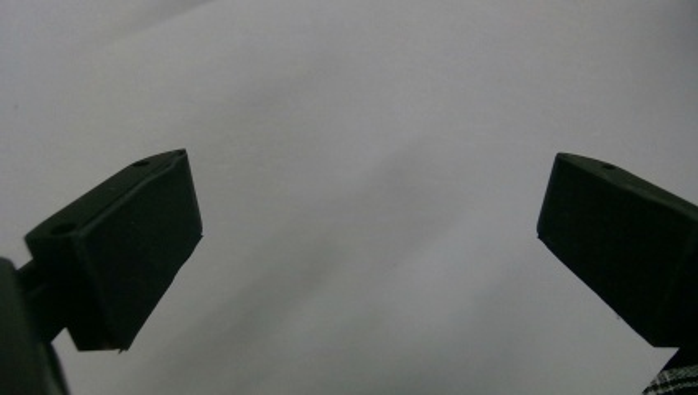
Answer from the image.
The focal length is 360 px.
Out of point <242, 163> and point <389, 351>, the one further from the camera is point <242, 163>.
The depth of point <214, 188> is 163 mm.
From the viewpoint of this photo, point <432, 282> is 156 mm away.
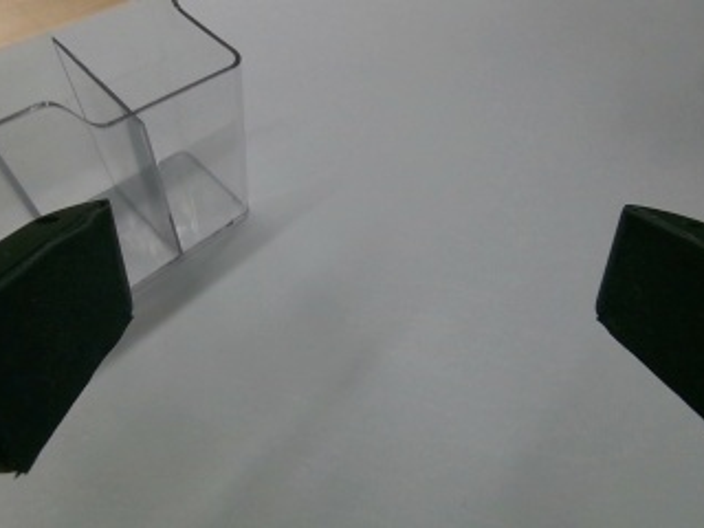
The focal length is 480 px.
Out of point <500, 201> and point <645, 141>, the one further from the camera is point <645, 141>.
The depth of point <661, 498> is 188 mm.
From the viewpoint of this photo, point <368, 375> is 201 mm away.
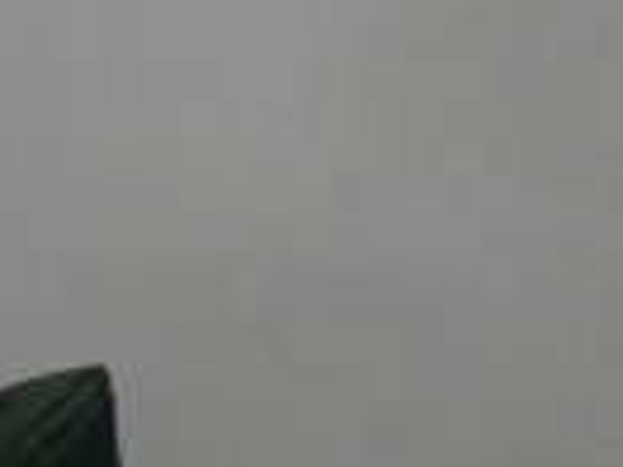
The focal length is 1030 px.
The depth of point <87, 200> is 162 mm.
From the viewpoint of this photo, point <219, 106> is 165 mm away.
